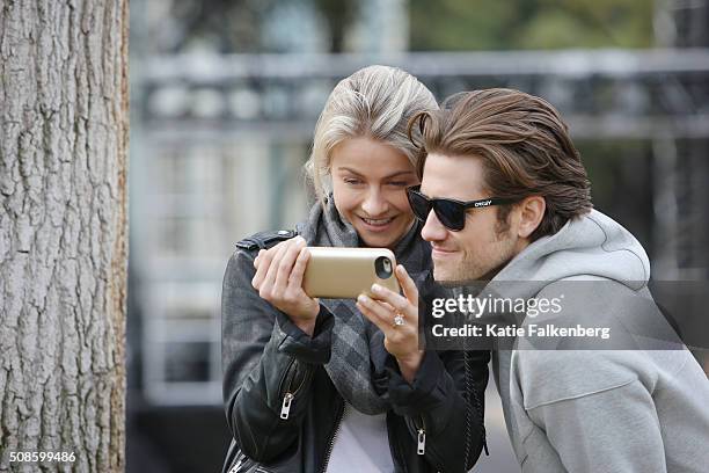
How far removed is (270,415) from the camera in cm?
571

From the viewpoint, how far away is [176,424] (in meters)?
26.5

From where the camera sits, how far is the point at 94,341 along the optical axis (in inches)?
258

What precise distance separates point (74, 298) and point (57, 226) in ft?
0.65

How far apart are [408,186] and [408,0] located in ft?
135

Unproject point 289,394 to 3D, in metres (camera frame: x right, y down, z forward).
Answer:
(-0.15, 0.36, 5.67)

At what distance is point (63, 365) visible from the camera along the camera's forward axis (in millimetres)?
6461

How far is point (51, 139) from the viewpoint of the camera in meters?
6.41

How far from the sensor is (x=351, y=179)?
20.0 feet

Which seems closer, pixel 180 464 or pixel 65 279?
pixel 65 279

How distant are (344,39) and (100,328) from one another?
34.0 m

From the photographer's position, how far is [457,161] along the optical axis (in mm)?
5594

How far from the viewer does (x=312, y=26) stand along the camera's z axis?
4091 centimetres

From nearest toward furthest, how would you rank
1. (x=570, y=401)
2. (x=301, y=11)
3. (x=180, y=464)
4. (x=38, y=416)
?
1. (x=570, y=401)
2. (x=38, y=416)
3. (x=180, y=464)
4. (x=301, y=11)

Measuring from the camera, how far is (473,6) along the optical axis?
156 ft

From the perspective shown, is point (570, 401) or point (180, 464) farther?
point (180, 464)

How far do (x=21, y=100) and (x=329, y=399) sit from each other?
1.17m

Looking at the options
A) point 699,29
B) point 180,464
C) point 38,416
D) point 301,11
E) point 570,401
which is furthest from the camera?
point 301,11

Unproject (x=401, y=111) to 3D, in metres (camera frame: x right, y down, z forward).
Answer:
(0.12, -0.31, 6.11)

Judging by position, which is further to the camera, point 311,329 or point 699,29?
point 699,29

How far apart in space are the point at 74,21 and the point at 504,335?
1598 millimetres

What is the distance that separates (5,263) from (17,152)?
0.29m

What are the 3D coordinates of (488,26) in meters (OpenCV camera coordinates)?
(2.60, -4.09, 48.06)
